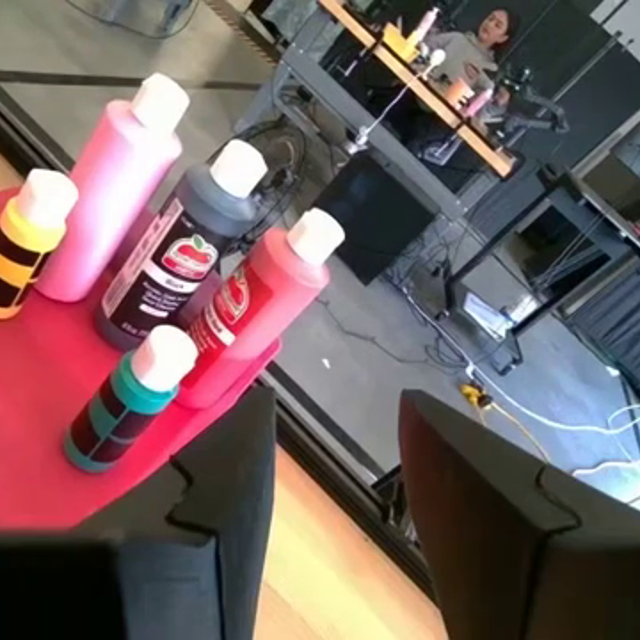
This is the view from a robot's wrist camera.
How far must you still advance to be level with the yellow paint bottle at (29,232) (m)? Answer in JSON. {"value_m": 0.217}
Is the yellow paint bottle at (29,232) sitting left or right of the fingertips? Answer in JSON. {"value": "left"}
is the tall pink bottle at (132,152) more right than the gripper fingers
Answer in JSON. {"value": false}
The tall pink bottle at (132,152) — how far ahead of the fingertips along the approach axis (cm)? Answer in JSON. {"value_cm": 24.6}
